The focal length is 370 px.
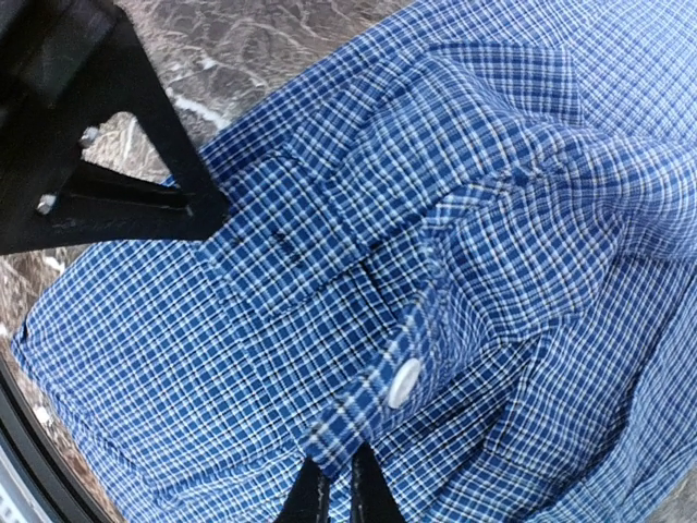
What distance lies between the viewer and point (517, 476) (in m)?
0.126

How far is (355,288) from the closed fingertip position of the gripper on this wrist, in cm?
6.1

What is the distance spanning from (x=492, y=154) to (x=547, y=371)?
8.9 cm

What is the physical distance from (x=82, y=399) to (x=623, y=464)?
0.254 m

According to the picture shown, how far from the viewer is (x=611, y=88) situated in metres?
0.138

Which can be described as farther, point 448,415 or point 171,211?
point 448,415

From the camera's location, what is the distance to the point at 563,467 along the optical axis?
4.91 inches

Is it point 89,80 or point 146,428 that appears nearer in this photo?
point 89,80

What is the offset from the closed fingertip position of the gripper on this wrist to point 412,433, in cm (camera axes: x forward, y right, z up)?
(4.4, 2.9, -1.7)

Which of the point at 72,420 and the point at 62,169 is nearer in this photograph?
the point at 62,169

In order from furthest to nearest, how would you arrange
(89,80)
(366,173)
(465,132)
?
(366,173) → (465,132) → (89,80)

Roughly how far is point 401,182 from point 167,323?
4.40 inches

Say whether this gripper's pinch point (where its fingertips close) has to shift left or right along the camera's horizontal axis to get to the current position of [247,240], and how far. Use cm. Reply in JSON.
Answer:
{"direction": "left", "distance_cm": 3.6}

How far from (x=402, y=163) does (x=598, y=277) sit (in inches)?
3.37

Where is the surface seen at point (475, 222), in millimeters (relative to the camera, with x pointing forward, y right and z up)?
(114, 44, 13)

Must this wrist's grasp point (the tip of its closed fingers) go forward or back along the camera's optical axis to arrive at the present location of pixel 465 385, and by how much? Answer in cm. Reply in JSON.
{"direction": "forward", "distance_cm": 4.3}

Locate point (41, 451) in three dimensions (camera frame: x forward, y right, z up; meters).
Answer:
(0.158, -0.183, -0.117)

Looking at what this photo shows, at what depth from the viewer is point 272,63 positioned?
163 millimetres

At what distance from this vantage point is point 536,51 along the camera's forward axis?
0.139 m

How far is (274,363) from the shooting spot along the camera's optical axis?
0.142 meters

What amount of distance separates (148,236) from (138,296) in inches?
2.05

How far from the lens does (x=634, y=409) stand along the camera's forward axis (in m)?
0.119

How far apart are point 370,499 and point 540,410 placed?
0.331ft

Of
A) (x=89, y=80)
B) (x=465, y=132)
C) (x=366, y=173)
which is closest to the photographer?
(x=89, y=80)

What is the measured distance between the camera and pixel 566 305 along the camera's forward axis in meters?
0.121

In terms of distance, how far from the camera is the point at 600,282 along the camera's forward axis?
0.388 feet

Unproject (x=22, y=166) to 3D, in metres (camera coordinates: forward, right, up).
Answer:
(0.060, -0.070, 0.021)
